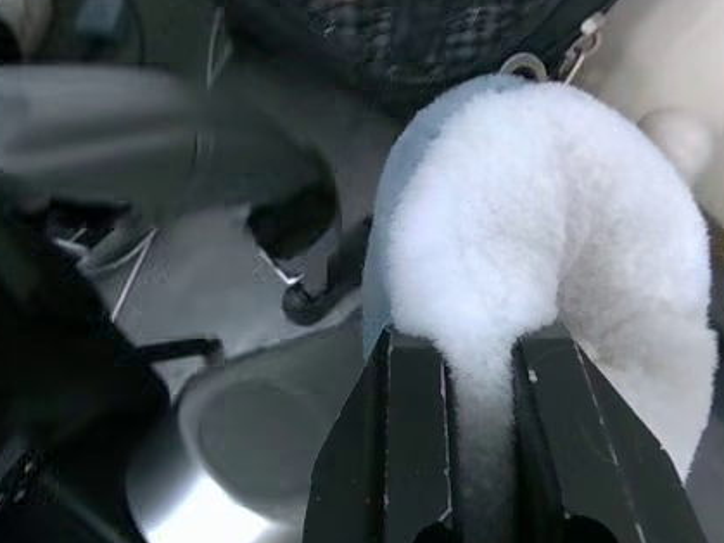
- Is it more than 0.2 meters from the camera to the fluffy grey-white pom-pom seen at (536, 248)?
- no
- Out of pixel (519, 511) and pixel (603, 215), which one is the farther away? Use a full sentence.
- As for pixel (519, 511) and pixel (603, 215), the farther away is pixel (603, 215).
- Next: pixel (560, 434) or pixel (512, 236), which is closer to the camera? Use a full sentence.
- Of pixel (560, 434) and pixel (512, 236), nearest the camera position is pixel (560, 434).
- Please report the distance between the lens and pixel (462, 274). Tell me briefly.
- The depth at pixel (462, 274) is 0.085 meters.
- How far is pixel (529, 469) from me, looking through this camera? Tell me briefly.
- From the lens, pixel (529, 469) is about 0.070 meters away.
